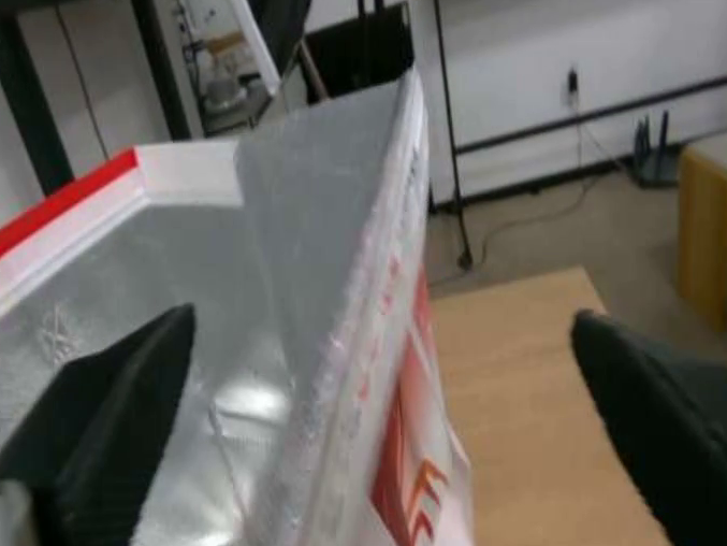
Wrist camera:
how far is the spot at (554, 110) from the spot at (129, 34) in real life
(in meters) Use a full sentence.
Answer:
The distance from the spot at (129, 34) to the spot at (554, 110) is 2.15m.
camera to the spot at (529, 535) distance pls
(in meters) Use a full sentence.
Answer:
The camera is separated from the spot at (529, 535) by 0.41m.
the spot at (609, 61) further than 1m from cam
Reply YES or NO.
Answer:
YES
Say the depth of the spot at (685, 249). (in meters) Use a full sentence.
Answer:
The range from the camera to the spot at (685, 249) is 1.80m.
Between the spot at (609, 61) and the spot at (440, 72), how far is it (meters)? Use a full sentence.
Answer:
The estimated distance from the spot at (609, 61) to the spot at (440, 72) is 0.83m.
